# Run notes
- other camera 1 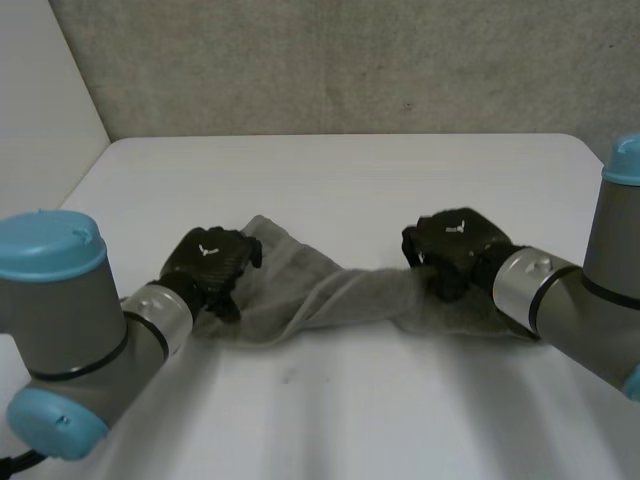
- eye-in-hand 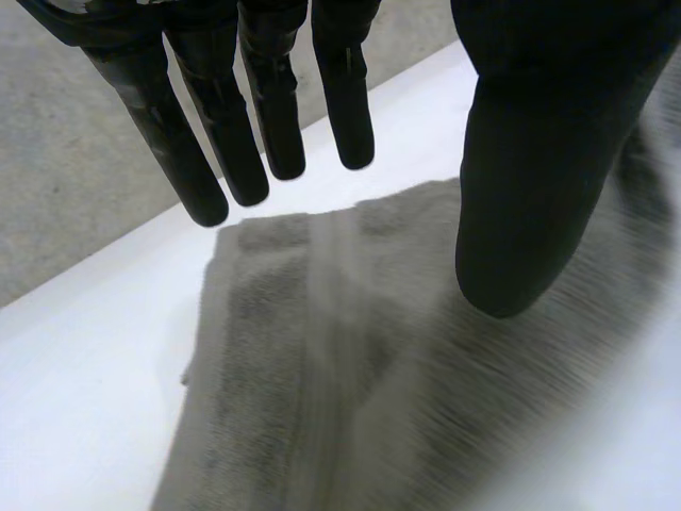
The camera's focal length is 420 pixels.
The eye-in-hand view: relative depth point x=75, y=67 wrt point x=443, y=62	-10.0 inches
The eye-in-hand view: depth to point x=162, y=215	25.1 inches
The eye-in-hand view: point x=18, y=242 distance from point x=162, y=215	7.3 inches
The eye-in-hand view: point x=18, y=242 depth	22.1 inches
